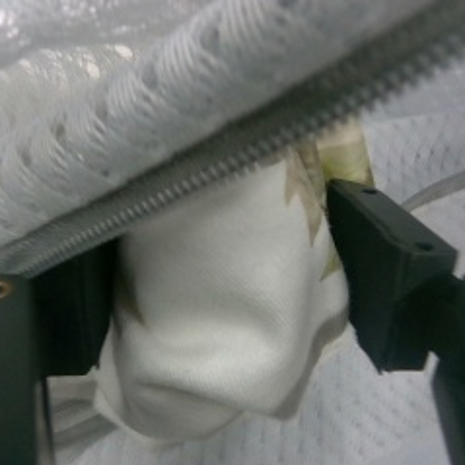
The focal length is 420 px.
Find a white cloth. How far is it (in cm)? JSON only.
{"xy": [222, 302], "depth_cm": 7.4}
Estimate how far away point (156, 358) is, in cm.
7.7
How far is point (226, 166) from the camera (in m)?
0.063
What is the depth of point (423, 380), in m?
0.139
